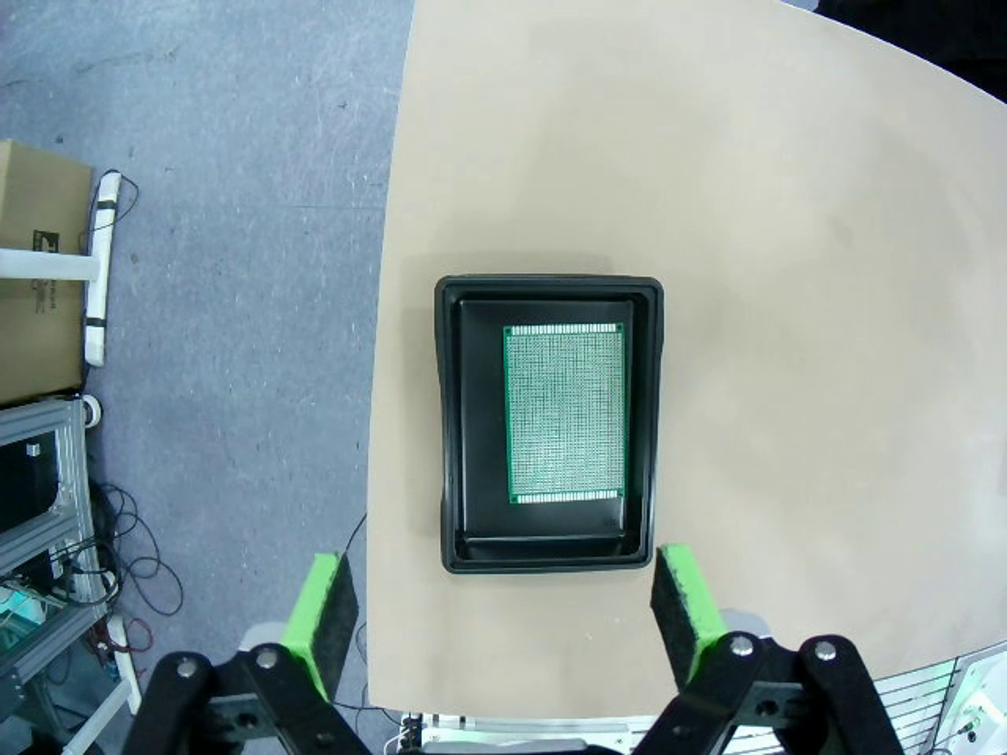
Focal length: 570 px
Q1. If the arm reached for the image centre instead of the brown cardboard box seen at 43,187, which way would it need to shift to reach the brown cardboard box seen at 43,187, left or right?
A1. Left

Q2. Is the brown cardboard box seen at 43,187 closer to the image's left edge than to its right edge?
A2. Yes

